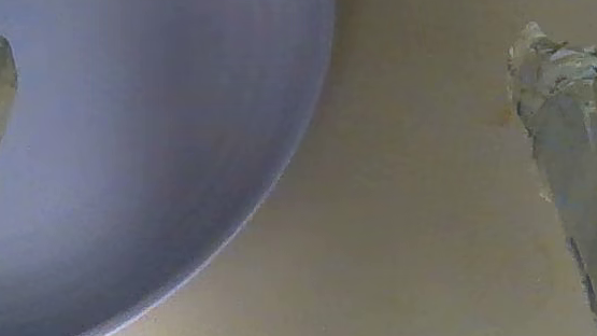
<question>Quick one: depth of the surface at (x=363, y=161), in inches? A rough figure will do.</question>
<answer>7 in.</answer>
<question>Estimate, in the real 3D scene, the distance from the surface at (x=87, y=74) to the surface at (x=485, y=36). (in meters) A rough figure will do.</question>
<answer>0.12 m.</answer>
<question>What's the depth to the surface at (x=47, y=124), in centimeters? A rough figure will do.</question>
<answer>19 cm.</answer>
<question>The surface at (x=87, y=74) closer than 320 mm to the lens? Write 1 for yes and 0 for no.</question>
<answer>1</answer>
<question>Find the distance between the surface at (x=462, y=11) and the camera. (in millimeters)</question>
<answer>204 mm.</answer>
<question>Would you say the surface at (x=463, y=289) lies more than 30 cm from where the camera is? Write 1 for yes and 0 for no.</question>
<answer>0</answer>
